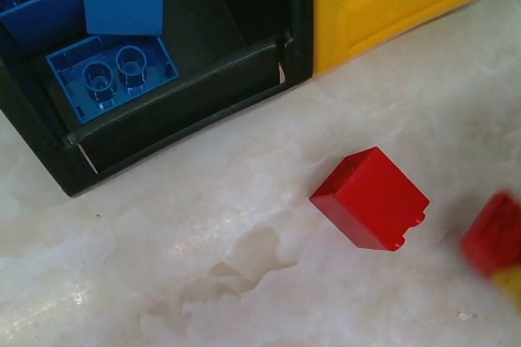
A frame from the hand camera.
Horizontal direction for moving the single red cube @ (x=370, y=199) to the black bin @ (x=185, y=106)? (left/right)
left
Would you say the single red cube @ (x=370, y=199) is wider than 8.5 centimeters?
No.
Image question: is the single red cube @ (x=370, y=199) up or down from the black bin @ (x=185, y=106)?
down
